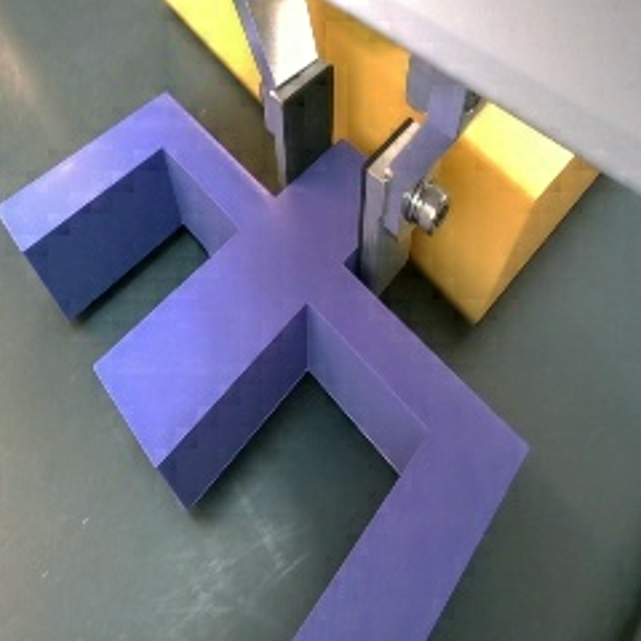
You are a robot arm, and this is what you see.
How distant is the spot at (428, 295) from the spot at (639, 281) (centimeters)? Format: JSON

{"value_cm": 9}

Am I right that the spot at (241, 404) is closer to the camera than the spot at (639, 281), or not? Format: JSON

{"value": true}

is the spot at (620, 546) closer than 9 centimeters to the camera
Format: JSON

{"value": false}

